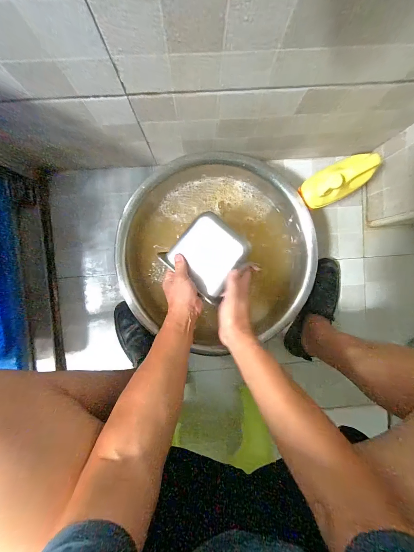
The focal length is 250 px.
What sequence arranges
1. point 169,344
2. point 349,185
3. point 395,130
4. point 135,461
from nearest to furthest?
point 135,461, point 169,344, point 349,185, point 395,130

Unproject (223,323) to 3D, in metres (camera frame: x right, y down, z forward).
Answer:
(0.029, 0.083, 0.425)

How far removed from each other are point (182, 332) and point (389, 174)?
65.1 centimetres

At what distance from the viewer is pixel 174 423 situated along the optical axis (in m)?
0.348

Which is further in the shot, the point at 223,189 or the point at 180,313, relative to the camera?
the point at 223,189

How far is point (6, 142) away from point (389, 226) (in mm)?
954

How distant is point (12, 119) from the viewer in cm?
52.6

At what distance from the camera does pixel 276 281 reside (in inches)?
24.76

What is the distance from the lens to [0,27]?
0.453 m

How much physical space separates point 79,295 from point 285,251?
2.039 feet

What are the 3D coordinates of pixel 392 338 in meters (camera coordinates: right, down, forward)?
(0.539, 0.181, 0.714)

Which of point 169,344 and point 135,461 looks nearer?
point 135,461

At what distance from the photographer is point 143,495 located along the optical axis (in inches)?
10.73

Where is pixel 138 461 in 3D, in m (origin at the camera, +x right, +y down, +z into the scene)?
(-0.082, 0.221, 0.293)

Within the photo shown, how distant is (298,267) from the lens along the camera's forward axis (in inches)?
23.99

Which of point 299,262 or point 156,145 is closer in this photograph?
point 299,262

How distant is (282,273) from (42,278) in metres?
0.632

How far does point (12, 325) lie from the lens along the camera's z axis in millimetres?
545

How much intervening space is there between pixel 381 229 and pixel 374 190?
108 millimetres

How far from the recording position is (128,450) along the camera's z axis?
29.9cm

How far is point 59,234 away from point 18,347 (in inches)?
12.42

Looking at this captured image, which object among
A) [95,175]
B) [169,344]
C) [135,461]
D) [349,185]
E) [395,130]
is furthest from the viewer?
[95,175]

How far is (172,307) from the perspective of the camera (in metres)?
0.461
